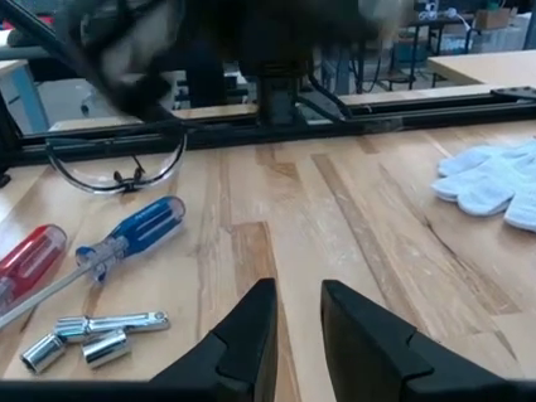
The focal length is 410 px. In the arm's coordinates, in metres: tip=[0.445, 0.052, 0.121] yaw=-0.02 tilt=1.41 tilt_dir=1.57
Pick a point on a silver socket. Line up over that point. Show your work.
Silver socket: at (46, 352)
Spot straight below the gripper: below the image
Error right in the image ≈ -0.153 m
Error up in the image ≈ 0.093 m
Image right, in the arm's axes = (cos(yaw), sin(yaw)) = (cos(-0.02), sin(-0.02)) = (1.000, -0.020)
Image up, in the arm's axes = (-sin(yaw), cos(yaw)) = (0.020, 1.000)
Move = error right * image right + error up * image up = -0.153 * (1.000, -0.020) + 0.093 * (0.020, 1.000) = (-0.151, 0.096) m
New position = tip + move = (0.445, 0.052) + (-0.151, 0.096) = (0.294, 0.148) m
Distance to move = sqrt((-0.151)^2 + 0.096^2) = 0.179 m
Lined up to begin with (within 0.02 m)? 0.179 >= 0.02, so no
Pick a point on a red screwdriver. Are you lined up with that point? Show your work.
Red screwdriver: at (20, 270)
Spot straight below the gripper: below the image
Error right in the image ≈ -0.199 m
Error up in the image ≈ 0.161 m
Image right, in the arm's axes = (cos(yaw), sin(yaw)) = (cos(-0.02), sin(-0.02)) = (1.000, -0.020)
Image up, in the arm's axes = (-sin(yaw), cos(yaw)) = (0.020, 1.000)
Move = error right * image right + error up * image up = -0.199 * (1.000, -0.020) + 0.161 * (0.020, 1.000) = (-0.196, 0.165) m
New position = tip + move = (0.445, 0.052) + (-0.196, 0.165) = (0.249, 0.217) m
Distance to move = sqrt((-0.196)^2 + 0.165^2) = 0.256 m
Lined up (within 0.02 m)? 0.256 >= 0.02, so no
